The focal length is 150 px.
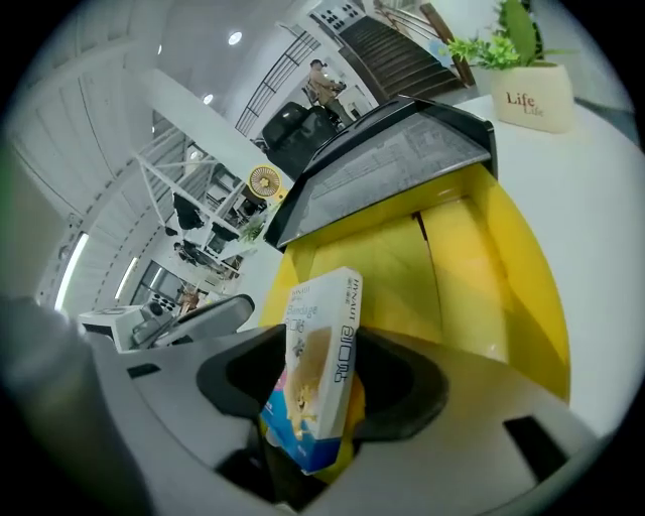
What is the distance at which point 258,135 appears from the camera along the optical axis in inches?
224.70

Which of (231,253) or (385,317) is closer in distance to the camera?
(385,317)

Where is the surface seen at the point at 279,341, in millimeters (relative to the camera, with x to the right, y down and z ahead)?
(-25, 53, 84)

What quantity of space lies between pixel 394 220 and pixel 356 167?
6.9cm

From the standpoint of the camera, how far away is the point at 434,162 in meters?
0.077

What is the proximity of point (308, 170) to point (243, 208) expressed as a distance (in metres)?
3.593

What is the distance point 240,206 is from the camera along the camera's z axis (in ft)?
10.315

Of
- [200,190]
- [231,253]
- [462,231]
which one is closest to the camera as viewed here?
[462,231]

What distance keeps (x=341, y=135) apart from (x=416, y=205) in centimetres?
21.3

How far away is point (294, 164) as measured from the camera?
0.991 metres

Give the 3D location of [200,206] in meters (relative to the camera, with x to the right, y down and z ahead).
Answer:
(-0.976, -0.392, 1.012)

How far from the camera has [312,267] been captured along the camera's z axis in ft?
0.640

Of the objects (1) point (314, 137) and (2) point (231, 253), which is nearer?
(1) point (314, 137)

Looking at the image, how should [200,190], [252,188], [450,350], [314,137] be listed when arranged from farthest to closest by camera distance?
1. [200,190]
2. [314,137]
3. [252,188]
4. [450,350]

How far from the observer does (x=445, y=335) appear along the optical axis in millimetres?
71

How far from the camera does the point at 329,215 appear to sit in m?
0.132

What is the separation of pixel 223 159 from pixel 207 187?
1026 mm

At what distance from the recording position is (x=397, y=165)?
0.102m

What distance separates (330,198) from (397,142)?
0.291 feet

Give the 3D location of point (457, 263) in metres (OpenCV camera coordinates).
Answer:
(0.095, 0.006, 0.086)

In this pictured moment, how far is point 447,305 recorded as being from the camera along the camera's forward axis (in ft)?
0.259

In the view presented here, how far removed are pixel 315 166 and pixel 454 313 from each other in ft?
0.806

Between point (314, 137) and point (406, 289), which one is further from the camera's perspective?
point (314, 137)
